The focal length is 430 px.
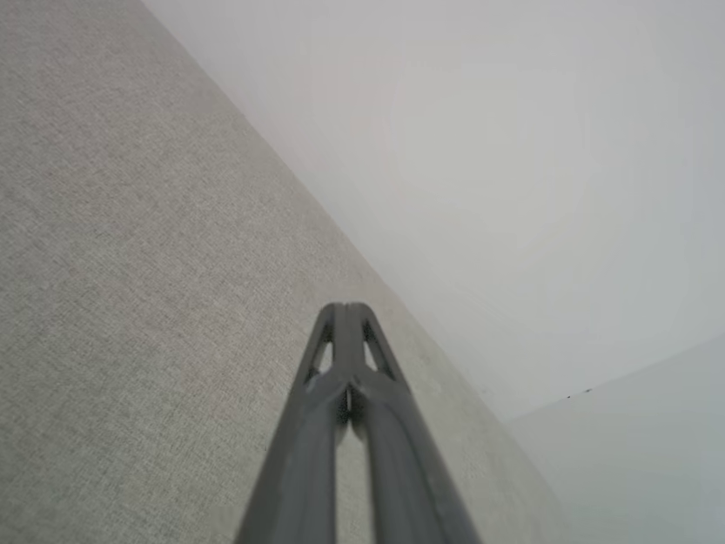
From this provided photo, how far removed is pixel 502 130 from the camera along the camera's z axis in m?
0.560

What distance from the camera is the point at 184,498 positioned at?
0.183m

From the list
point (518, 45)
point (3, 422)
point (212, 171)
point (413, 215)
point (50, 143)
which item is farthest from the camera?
point (413, 215)

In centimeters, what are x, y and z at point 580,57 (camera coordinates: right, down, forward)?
(26.3, -25.8, 49.9)

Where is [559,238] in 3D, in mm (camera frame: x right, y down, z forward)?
(298, -53, 649)

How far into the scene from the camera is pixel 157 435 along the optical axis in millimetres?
185

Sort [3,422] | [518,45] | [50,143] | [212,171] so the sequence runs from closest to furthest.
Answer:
[3,422] < [50,143] < [212,171] < [518,45]

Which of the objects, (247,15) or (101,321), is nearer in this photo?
(101,321)

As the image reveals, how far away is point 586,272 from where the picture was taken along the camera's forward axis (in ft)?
2.232

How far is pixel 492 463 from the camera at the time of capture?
431 millimetres

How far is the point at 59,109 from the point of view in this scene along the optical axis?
0.215m

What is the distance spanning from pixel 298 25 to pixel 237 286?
40.2cm

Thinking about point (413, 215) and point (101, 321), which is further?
point (413, 215)

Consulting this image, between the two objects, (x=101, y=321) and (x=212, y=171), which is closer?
(x=101, y=321)

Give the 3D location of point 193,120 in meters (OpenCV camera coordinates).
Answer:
(-0.130, -0.117, 0.316)

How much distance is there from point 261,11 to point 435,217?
36.7 centimetres

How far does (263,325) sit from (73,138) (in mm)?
146

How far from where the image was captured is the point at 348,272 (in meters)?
0.388

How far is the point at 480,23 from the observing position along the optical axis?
486 millimetres

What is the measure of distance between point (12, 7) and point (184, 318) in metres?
0.209

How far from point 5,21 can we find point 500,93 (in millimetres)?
499

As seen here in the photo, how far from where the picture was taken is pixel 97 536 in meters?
0.156

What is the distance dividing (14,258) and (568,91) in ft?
1.907
